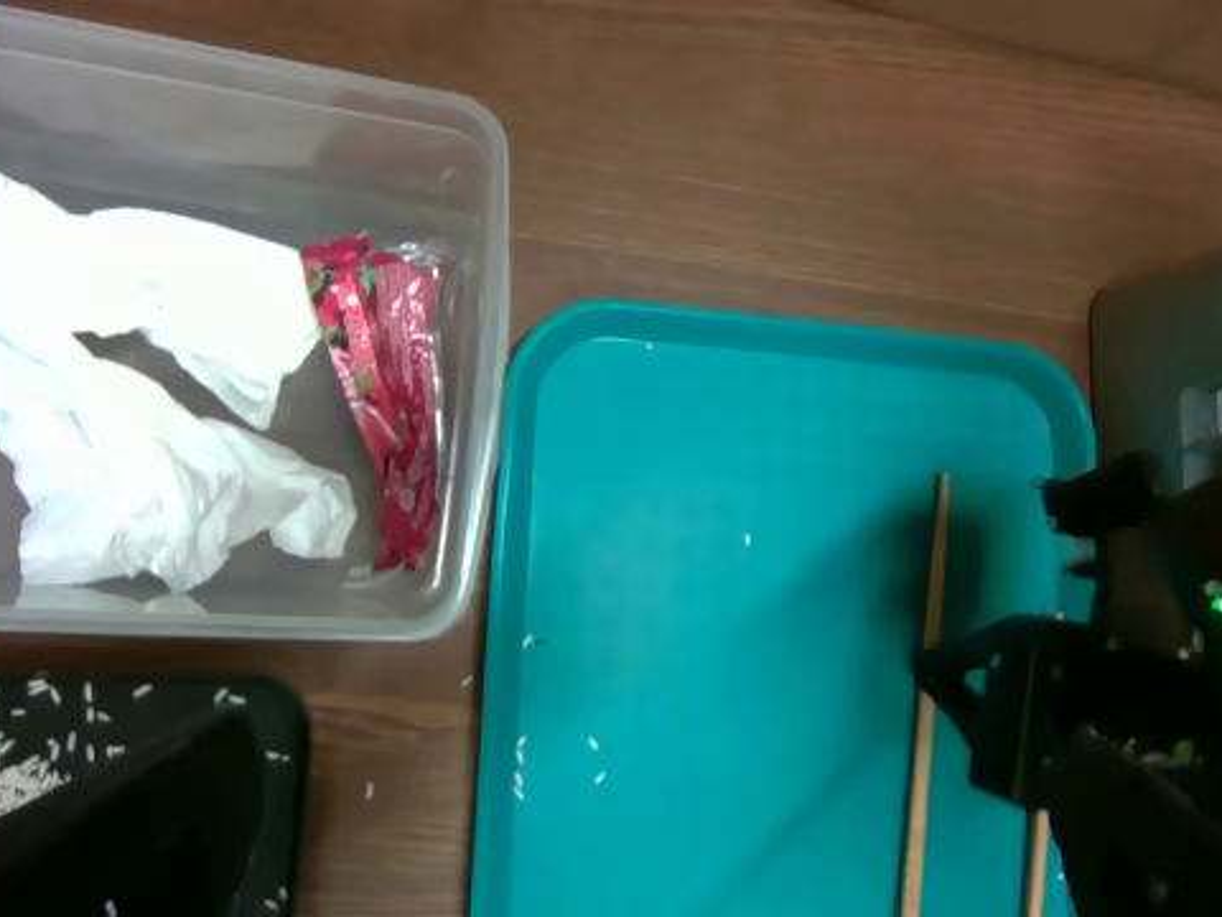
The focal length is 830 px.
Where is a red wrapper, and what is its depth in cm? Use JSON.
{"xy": [388, 383], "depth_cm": 33.5}
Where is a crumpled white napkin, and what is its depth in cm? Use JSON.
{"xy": [100, 383], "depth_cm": 30.8}
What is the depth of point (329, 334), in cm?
33.8
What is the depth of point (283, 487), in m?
0.290
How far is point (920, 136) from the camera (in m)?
0.450
